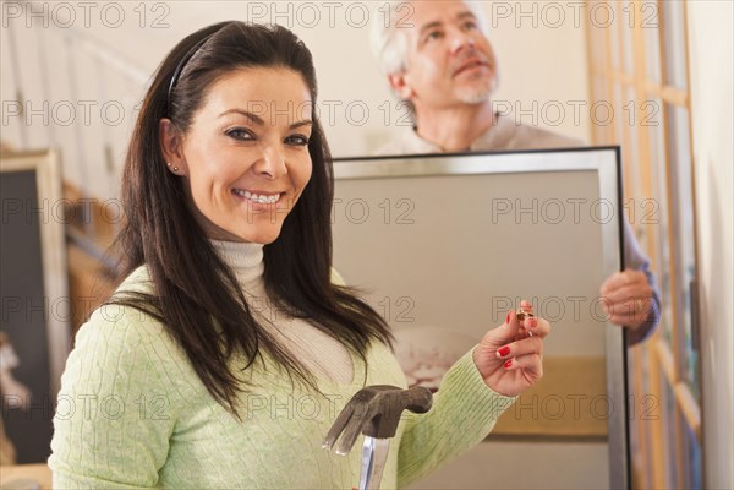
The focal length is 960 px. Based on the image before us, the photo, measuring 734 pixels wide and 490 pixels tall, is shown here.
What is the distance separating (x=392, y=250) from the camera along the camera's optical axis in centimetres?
222

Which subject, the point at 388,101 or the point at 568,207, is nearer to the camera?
the point at 568,207

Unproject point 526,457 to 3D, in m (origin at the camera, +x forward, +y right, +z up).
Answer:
(2.18, 0.36, -0.48)

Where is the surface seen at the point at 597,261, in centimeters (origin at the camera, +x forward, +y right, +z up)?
(212, 51, -4)

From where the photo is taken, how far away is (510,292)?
2160 mm

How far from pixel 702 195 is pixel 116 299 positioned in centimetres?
125

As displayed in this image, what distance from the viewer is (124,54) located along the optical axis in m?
2.93

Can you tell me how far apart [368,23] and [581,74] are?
61cm

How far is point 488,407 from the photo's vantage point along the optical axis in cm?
149

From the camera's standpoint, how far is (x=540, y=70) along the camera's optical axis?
2.65 metres

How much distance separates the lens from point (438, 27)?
2.37m

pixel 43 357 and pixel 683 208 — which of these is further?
pixel 43 357

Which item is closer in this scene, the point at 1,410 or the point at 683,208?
the point at 683,208

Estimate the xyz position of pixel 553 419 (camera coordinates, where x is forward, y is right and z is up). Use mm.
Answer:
(2174, 425, -397)

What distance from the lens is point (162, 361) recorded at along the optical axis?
1237 millimetres

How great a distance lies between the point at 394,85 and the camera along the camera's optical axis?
2471 millimetres

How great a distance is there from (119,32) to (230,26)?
5.50 ft

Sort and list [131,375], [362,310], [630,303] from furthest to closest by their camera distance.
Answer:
[630,303], [362,310], [131,375]

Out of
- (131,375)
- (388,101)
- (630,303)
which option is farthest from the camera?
(388,101)

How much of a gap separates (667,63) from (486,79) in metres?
0.44

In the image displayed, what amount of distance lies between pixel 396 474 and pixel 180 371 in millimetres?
468

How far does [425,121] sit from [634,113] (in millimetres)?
580

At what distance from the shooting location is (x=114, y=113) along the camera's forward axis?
9.98 ft
